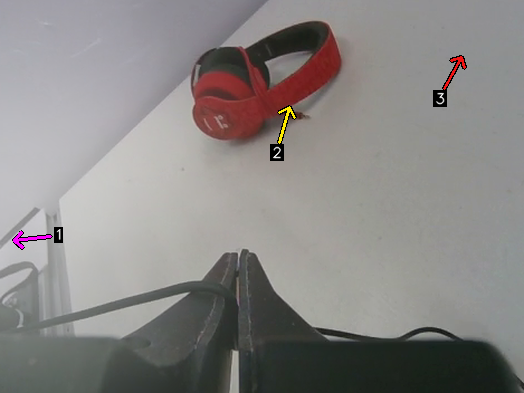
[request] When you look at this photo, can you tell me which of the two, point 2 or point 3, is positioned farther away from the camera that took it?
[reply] point 2
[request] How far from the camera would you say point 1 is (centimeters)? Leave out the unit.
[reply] 77.2
